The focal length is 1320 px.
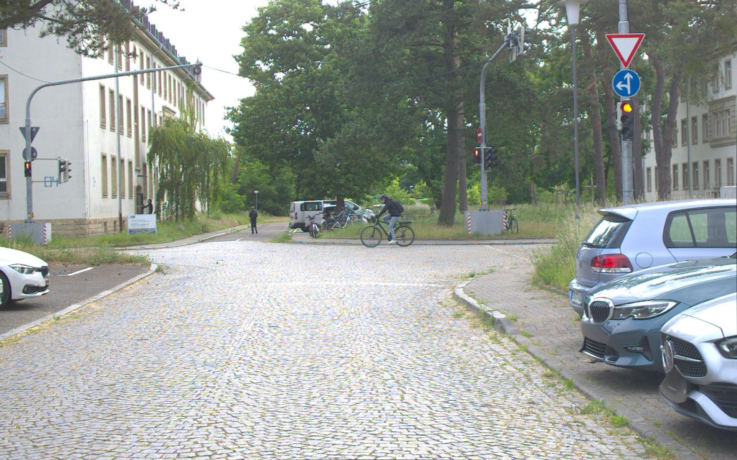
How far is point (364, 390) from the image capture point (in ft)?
35.0

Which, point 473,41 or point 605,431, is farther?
point 473,41

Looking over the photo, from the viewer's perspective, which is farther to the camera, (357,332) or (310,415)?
(357,332)

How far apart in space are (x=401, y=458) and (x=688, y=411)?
6.34ft

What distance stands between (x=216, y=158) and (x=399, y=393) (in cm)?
6966

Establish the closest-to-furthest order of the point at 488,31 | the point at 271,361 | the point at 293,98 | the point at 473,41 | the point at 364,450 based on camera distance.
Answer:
the point at 364,450
the point at 271,361
the point at 488,31
the point at 473,41
the point at 293,98

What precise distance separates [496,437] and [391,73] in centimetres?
4833

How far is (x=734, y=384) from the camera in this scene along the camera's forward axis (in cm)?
778

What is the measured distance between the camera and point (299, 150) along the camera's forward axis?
68.9 meters

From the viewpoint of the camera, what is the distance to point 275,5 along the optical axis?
70786 millimetres

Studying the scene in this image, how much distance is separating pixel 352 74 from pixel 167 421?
59193 mm

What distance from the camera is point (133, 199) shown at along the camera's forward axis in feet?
232

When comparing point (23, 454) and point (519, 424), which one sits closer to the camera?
point (23, 454)

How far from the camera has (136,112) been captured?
241ft

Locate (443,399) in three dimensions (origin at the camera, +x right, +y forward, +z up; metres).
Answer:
(0.61, 10.37, -1.36)

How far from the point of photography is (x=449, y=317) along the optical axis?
59.0ft

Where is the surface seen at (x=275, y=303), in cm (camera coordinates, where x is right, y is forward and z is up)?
(-140, 2026, -120)

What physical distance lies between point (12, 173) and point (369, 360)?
5410 cm

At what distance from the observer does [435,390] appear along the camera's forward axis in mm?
10778

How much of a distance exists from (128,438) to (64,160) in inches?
2121

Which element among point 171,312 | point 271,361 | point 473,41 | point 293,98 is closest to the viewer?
point 271,361

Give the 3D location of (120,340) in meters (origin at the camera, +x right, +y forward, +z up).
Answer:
(-2.88, 15.40, -1.35)

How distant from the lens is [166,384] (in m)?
11.1
